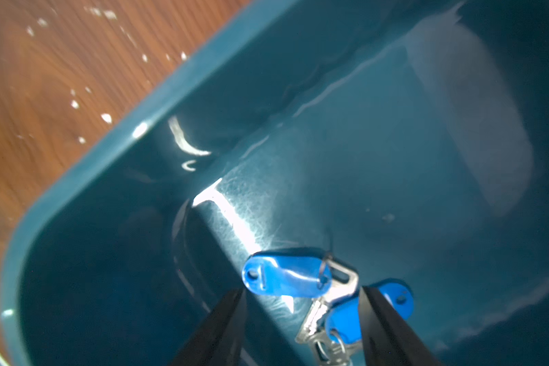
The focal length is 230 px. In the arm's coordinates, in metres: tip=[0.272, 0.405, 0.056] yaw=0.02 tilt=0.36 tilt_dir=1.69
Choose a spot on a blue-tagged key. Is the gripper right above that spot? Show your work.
Blue-tagged key: pixel (274, 275)
Going straight down, the gripper lands at: (305, 270)
Offset right in the image ≈ -0.016 m
Offset up in the image ≈ -0.004 m
Image right, in the arm's axes = (cos(yaw), sin(yaw)) = (cos(0.02), sin(0.02)) = (1.000, 0.020)
Image up, in the arm's axes = (-sin(yaw), cos(yaw)) = (-0.020, 1.000)
Move = offset right · image right + offset up · image up = -0.016 · (1.000, 0.020) + (-0.004) · (-0.020, 1.000) = (-0.016, -0.004) m
New position = tip + move = (0.272, 0.405) + (-0.016, -0.004) = (0.256, 0.401) m
Distance to move = √((-0.016)² + (-0.004)²) = 0.016 m
Lined up (within 0.02 m)? 0.016 < 0.02, so yes
